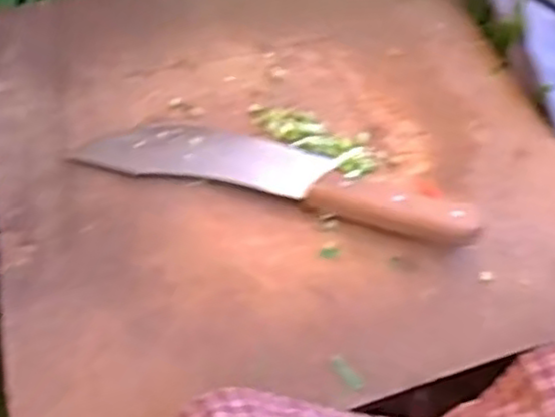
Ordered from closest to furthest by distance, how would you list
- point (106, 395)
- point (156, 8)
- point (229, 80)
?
point (106, 395)
point (229, 80)
point (156, 8)

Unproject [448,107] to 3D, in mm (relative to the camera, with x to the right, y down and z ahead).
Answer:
(142, -84, 586)

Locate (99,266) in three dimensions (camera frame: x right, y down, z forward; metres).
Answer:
(-0.117, 0.037, 0.497)

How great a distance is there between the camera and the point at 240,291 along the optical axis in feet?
1.606

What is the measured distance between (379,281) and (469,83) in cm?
21.1

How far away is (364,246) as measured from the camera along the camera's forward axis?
1.659 ft

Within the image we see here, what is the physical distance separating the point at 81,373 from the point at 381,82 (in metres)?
0.323

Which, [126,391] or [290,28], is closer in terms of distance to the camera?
[126,391]

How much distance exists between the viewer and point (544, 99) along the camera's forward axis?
1.838 feet

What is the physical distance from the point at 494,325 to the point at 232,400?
7.28 inches

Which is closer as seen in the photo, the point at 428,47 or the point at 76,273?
the point at 76,273

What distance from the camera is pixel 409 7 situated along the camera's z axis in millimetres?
647

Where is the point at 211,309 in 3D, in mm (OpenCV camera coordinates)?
(-42, 65, 481)

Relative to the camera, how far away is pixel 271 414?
1.297ft

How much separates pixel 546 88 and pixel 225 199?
268 mm

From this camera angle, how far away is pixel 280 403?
1.344 feet

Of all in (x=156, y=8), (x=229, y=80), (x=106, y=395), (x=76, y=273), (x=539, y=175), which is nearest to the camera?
(x=106, y=395)

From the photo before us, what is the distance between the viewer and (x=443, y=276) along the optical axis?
49.3cm

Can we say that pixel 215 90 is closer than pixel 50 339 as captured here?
No

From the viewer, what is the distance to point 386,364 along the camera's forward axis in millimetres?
456

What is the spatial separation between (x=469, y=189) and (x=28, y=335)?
31.8cm

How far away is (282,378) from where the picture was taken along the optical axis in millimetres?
455

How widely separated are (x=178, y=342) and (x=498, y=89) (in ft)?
1.094
